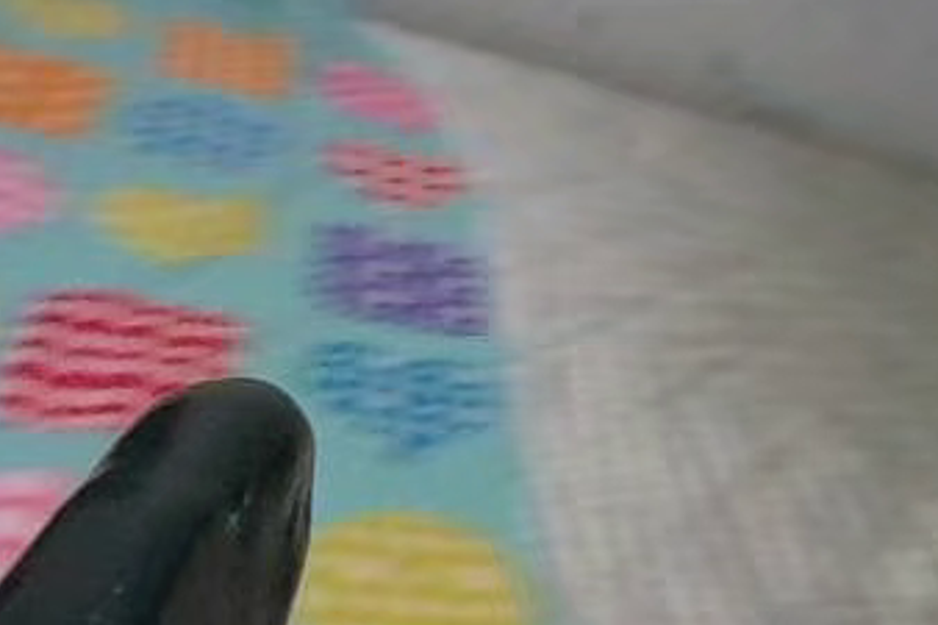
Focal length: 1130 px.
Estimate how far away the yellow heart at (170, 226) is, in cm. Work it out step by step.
Physical span: about 11.2 cm
Edge pixels: (104, 226), (265, 226)
Span in the image = 265 - 104 = 161 px
Distance from the camera = focal length * physical span / span in the image = 1130 * 11.2 / 161 = 78.6 cm
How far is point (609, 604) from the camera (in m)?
0.64
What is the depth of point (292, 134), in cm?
96.5
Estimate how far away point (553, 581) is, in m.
0.64
